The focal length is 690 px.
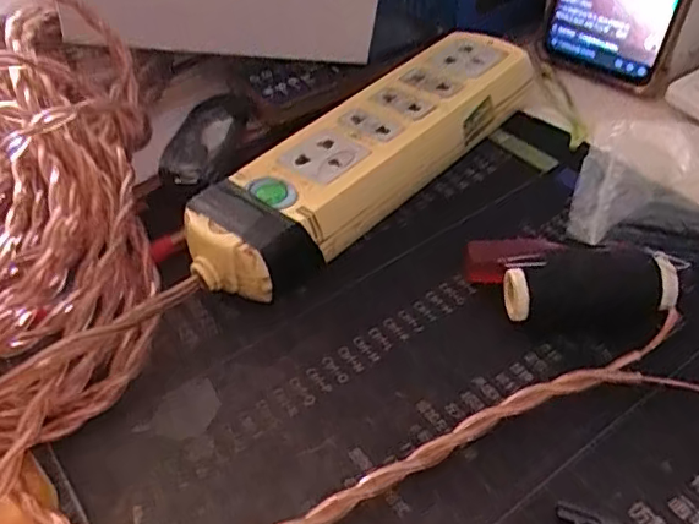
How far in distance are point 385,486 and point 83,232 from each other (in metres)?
0.163

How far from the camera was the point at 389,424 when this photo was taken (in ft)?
0.836

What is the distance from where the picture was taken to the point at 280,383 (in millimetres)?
269

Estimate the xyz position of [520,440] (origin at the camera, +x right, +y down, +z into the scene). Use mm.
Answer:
(60, 63, 242)

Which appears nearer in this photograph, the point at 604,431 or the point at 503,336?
the point at 604,431

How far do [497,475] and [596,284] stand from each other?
8.6cm

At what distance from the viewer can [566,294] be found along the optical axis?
26.9 centimetres

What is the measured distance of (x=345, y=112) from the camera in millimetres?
348

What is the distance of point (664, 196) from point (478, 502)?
160 millimetres

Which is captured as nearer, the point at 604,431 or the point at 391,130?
the point at 604,431

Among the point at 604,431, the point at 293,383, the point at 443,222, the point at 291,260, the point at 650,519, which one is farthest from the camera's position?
the point at 443,222

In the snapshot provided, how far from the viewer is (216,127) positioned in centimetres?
38.9

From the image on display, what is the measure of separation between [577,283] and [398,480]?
10.4 cm

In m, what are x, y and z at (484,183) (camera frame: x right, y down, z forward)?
(0.069, -0.040, 0.351)

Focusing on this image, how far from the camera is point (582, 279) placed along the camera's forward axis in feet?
0.882

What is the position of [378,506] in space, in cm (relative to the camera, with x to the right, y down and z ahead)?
(1.0, 8.3, 23.3)

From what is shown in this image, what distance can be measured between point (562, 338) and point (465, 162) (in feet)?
0.420

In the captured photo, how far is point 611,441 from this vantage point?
0.790ft

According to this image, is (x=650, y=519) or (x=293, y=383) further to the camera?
(x=293, y=383)

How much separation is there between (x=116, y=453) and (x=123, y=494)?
0.017 metres

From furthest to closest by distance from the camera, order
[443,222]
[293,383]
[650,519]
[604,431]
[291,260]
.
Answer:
[443,222], [291,260], [293,383], [604,431], [650,519]

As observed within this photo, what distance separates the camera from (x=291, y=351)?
281 mm

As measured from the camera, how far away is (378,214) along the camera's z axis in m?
0.326
